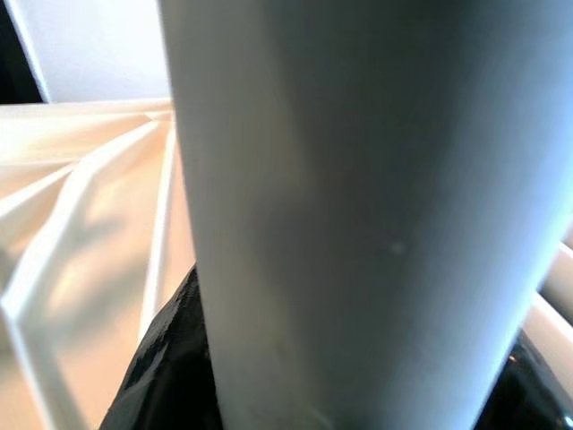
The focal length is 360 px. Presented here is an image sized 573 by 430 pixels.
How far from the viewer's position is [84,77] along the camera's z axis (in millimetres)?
421

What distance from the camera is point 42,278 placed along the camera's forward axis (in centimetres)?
20.4

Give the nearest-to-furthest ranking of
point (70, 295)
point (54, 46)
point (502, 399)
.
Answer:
point (502, 399) → point (70, 295) → point (54, 46)

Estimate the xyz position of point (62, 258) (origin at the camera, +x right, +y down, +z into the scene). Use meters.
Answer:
(-0.136, 0.030, 0.219)

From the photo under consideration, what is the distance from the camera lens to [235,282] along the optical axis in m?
0.056

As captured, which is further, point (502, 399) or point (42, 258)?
point (42, 258)

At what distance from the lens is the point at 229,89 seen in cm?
4.2

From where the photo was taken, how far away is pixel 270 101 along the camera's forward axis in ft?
0.141

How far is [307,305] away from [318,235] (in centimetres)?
1.1

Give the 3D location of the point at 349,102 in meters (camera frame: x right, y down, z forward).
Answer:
(0.007, -0.012, 0.040)

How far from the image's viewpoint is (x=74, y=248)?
0.746 feet

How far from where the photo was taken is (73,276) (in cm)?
20.7

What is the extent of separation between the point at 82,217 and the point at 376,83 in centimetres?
26.7

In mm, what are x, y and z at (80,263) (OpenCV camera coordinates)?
(-124, 33, 216)

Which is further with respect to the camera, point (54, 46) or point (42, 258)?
point (54, 46)

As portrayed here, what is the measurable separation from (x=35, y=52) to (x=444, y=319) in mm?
504

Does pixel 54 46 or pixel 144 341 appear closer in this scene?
pixel 144 341

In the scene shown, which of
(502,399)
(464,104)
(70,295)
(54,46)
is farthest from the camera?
(54,46)

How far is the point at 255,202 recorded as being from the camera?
4.9cm

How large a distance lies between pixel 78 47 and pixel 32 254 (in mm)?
292

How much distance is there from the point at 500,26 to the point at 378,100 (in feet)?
0.047

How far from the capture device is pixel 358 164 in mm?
43

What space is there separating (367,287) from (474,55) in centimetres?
3.0
